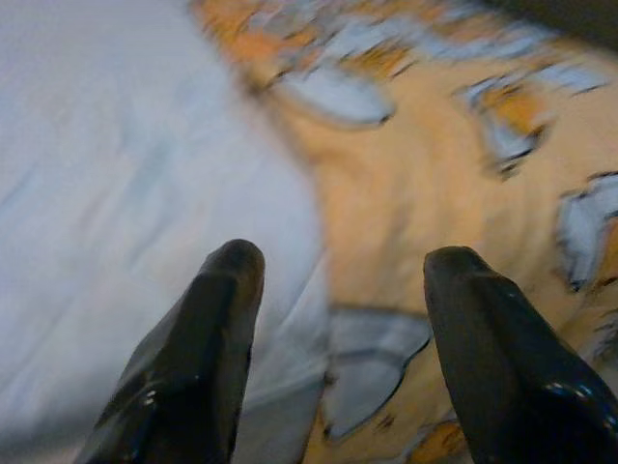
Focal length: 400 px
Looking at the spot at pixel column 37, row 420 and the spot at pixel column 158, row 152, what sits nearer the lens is the spot at pixel column 37, row 420.
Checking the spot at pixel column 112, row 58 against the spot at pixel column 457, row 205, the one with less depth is the spot at pixel column 457, row 205.
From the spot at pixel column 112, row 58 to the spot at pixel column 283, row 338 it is 18.3 inches.
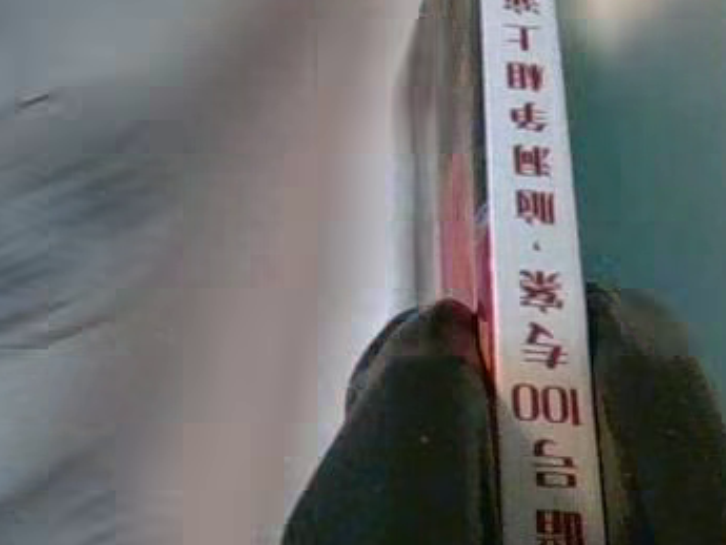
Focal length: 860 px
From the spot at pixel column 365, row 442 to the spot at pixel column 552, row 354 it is 0.8 inches.
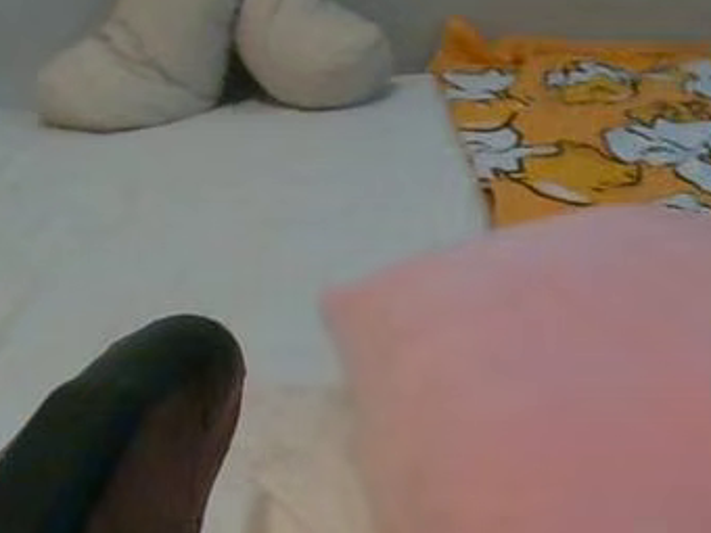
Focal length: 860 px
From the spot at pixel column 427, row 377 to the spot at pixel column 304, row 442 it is 6.5 inches.
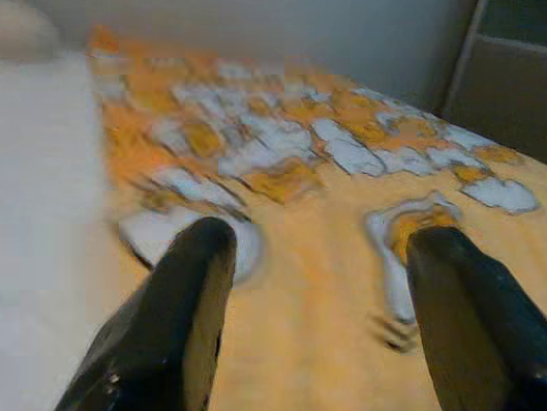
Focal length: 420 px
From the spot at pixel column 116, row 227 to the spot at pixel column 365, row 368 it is 10.7 inches.
